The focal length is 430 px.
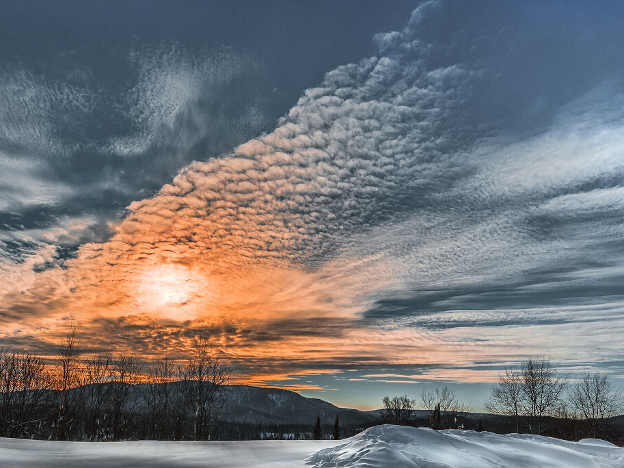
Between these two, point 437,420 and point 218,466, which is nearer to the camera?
point 218,466

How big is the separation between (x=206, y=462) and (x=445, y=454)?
5.77 m

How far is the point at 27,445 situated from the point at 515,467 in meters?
12.6

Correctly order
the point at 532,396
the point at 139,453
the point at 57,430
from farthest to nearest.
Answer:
the point at 532,396 → the point at 57,430 → the point at 139,453

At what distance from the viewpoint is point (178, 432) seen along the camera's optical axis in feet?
194

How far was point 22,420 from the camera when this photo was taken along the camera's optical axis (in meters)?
50.5

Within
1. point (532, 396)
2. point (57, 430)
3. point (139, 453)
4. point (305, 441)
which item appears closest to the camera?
point (139, 453)

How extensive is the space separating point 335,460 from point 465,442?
15.5ft

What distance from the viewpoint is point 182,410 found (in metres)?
63.7

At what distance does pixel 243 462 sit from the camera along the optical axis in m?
10.4

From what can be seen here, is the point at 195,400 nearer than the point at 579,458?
No

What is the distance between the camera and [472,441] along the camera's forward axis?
13.3m

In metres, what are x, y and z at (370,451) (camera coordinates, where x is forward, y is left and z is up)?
(9.64, -1.30, -4.85)

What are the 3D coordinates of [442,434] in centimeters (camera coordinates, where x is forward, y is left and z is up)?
(1279, -387, -593)

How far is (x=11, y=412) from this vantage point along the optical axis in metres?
51.4

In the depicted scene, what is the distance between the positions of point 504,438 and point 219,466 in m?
9.80

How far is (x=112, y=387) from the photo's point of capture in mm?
68260

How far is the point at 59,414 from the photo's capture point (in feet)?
163

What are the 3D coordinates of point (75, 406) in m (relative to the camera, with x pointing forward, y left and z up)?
(60.16, 32.40, -23.66)

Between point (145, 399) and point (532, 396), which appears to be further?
point (145, 399)

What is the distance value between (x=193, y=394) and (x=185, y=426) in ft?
40.1

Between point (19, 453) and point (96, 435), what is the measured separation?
60633 millimetres

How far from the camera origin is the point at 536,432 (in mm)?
54542
